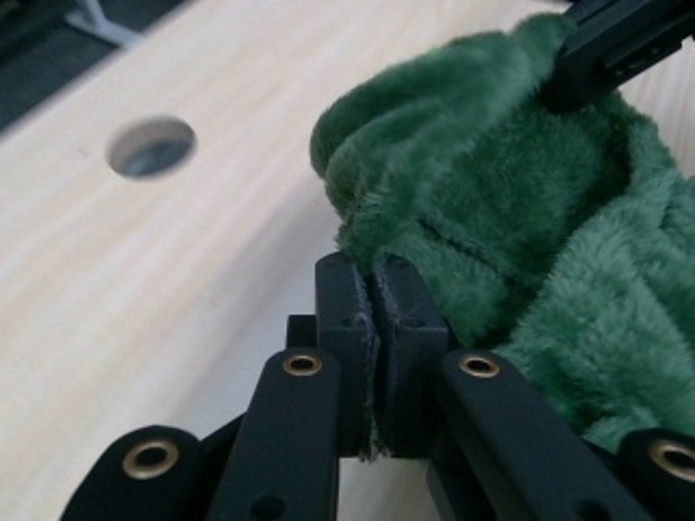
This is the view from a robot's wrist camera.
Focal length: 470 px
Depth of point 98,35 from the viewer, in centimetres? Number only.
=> 149.3
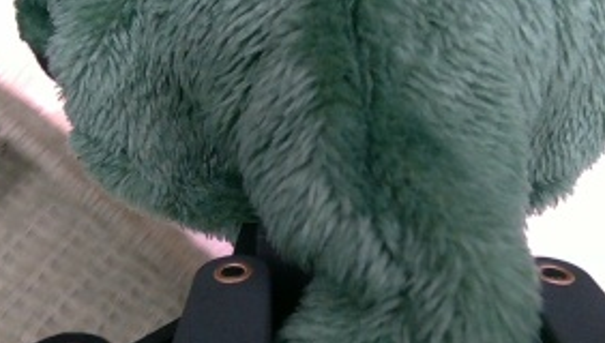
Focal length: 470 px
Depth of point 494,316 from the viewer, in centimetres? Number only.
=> 6.2
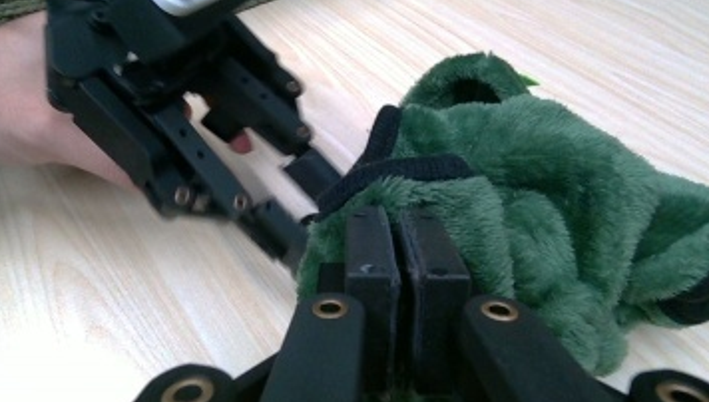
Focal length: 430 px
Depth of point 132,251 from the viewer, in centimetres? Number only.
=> 21.8
